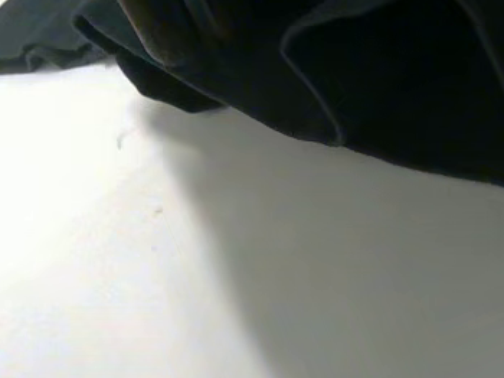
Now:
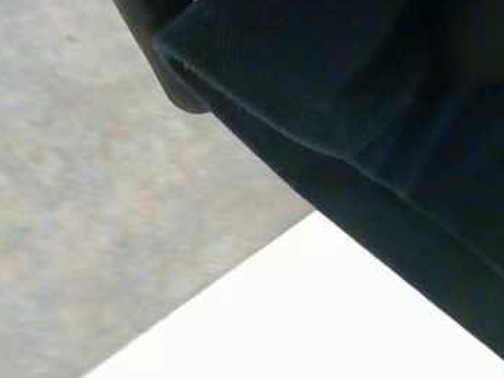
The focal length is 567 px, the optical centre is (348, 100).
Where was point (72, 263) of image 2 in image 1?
out of view
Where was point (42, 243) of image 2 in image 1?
out of view
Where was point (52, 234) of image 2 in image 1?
out of view
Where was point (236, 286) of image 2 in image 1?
out of view
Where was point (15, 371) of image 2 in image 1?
out of view
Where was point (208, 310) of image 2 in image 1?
out of view
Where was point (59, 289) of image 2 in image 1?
out of view
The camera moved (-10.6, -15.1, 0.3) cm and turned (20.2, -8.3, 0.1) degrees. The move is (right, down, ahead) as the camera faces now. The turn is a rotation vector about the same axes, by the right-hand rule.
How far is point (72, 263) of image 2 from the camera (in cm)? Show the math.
Match in image 1: out of view, so can't triangulate
Depth: about 60.1 cm
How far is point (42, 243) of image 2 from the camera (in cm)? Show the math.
Match in image 1: out of view, so can't triangulate
Depth: about 58.8 cm
